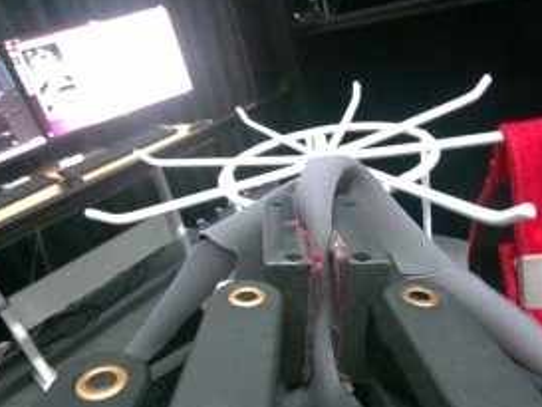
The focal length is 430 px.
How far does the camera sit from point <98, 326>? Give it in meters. 1.936 m
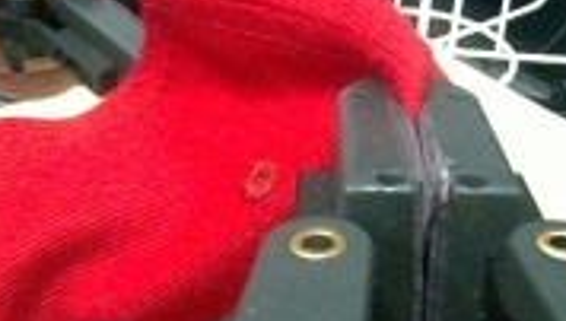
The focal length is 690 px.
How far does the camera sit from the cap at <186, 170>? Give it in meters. 0.118 m
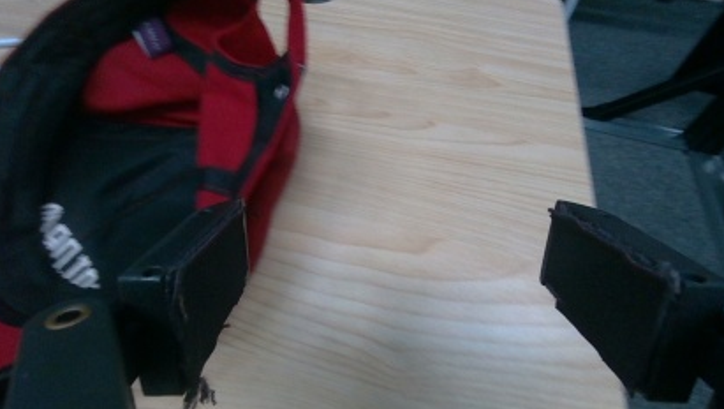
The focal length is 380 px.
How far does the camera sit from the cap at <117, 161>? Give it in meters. 0.228 m
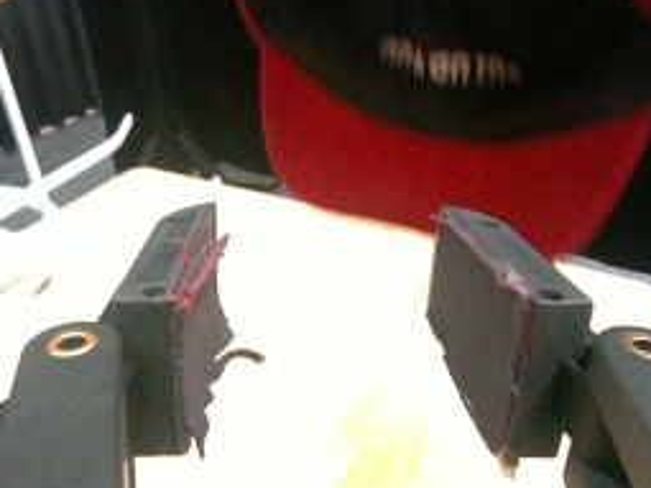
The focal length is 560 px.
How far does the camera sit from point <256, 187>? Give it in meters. 1.824 m
